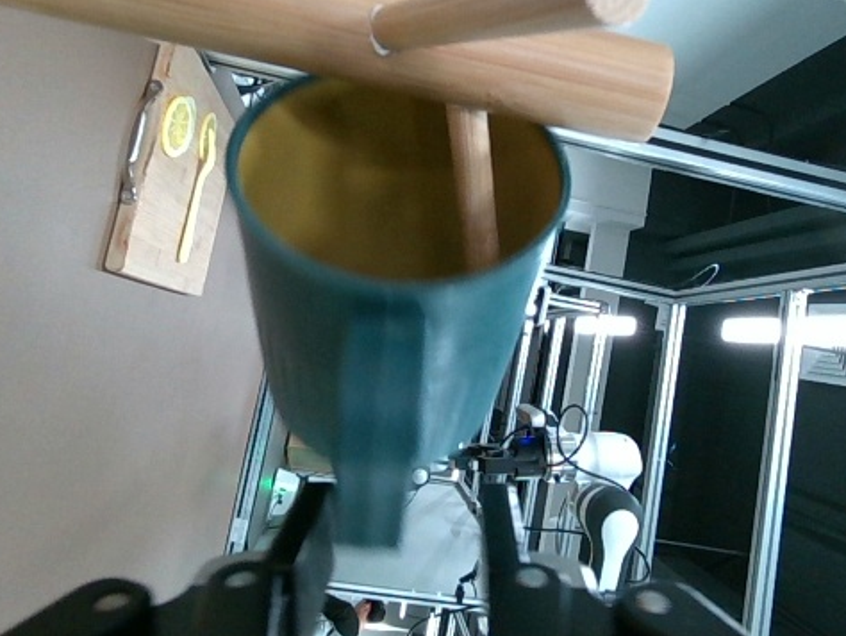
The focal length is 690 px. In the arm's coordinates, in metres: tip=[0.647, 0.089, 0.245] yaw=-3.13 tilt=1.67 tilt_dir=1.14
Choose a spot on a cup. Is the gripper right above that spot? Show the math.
Cup: at (386, 338)
Spot straight below the gripper: left of the picture
Error right in the picture ≈ 0.063 m
Error up in the picture ≈ 0.012 m
Picture right, in the arm's axes = (cos(yaw), sin(yaw)) = (cos(-3.13), sin(-3.13)) = (-1.000, -0.012)
Picture up, in the arm's axes = (-sin(yaw), cos(yaw)) = (0.012, -1.000)
Move = error right × picture right + error up × picture up = 0.063 × (-1.000, -0.012) + 0.012 × (0.012, -1.000) = (-0.063, -0.013) m
New position = tip + move = (0.647, 0.089) + (-0.063, -0.013) = (0.584, 0.076) m
Distance to move = √((-0.063)² + (-0.013)²) = 0.064 m
Lined up (within 0.02 m)? 0.064 ≥ 0.02, so no
